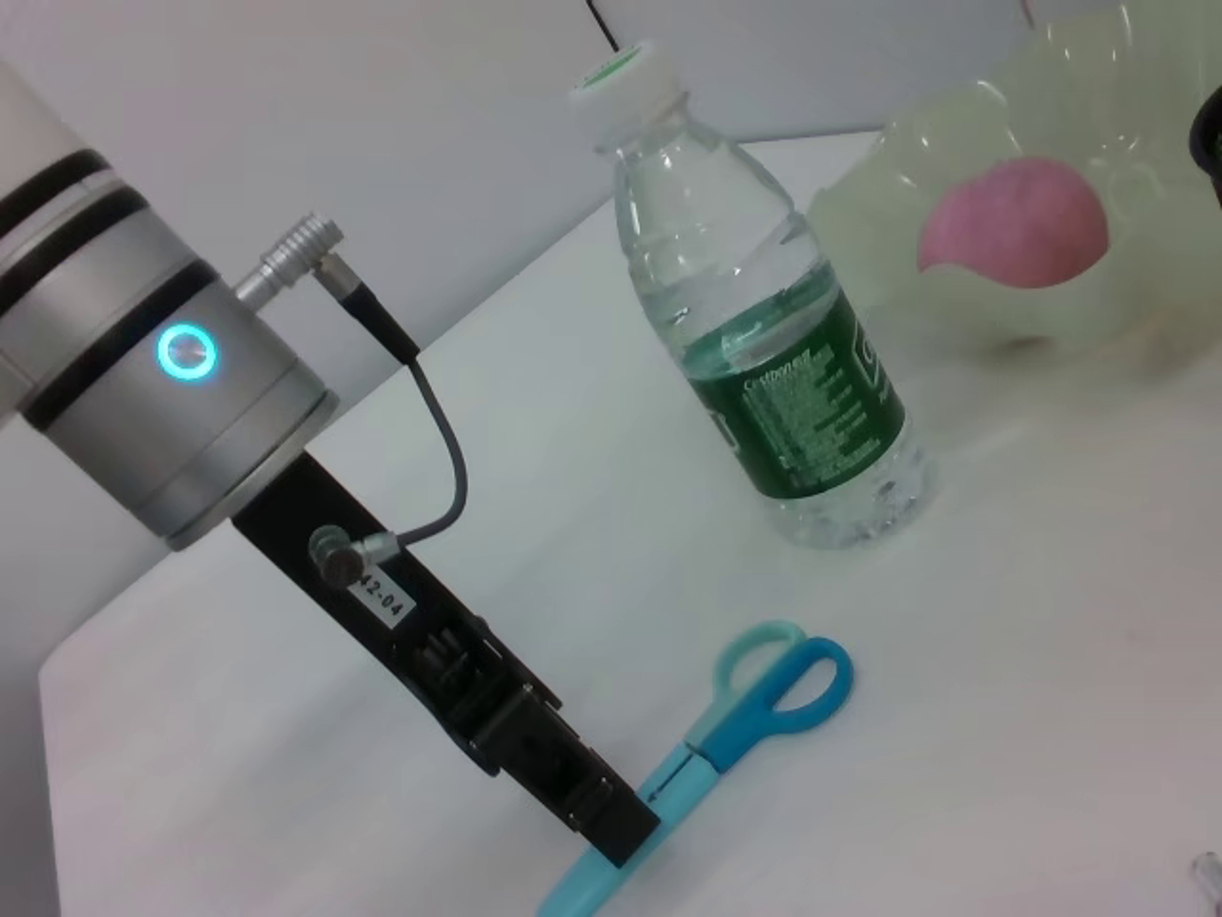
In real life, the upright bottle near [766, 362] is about 7 inches long.
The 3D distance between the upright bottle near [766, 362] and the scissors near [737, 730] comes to 5 inches.
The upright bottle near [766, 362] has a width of 2 inches.
